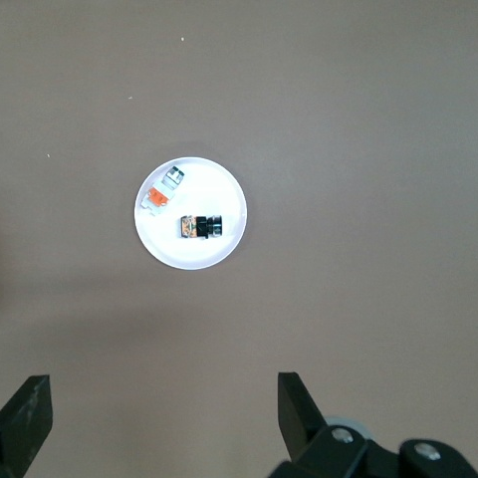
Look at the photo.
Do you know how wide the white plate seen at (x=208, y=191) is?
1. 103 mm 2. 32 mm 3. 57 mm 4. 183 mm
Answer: 4.
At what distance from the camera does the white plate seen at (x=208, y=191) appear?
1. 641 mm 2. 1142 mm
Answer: 1.
